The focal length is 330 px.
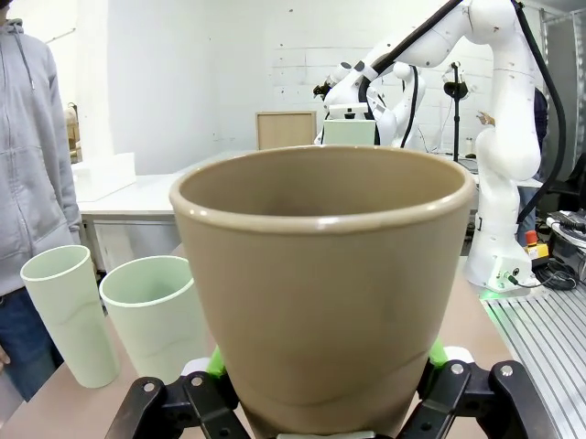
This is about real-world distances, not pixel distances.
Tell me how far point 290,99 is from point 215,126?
0.868 m

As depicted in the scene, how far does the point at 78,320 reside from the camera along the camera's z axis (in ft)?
0.944

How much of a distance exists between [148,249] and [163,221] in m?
1.141

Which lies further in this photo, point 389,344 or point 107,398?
point 107,398

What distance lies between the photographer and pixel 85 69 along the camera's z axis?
5.126ft

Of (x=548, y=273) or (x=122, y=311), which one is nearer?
(x=122, y=311)

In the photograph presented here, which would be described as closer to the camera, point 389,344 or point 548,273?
point 389,344

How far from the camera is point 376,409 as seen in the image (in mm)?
79

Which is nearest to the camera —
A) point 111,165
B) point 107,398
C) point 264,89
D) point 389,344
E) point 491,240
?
point 389,344

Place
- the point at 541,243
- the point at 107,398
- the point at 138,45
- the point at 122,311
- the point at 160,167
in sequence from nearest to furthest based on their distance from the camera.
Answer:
the point at 122,311, the point at 107,398, the point at 541,243, the point at 138,45, the point at 160,167

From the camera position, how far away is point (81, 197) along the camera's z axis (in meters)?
1.206

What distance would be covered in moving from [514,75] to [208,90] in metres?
3.086

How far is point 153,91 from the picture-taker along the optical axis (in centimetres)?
210.5

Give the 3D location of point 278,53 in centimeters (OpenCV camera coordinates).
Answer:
(-17.2, -184.6, 323.6)

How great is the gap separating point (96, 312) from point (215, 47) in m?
3.608

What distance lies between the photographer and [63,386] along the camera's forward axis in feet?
1.024

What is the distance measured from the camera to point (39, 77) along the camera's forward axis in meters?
0.534

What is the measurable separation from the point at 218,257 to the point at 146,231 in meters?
2.248

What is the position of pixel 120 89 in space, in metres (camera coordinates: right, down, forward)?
(-1.070, -0.836, 1.722)

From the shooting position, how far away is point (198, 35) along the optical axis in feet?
8.993

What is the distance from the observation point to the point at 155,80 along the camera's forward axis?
82.80 inches

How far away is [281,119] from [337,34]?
166.1 cm

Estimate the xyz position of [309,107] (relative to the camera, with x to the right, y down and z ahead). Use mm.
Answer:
(155, -1283, 3456)
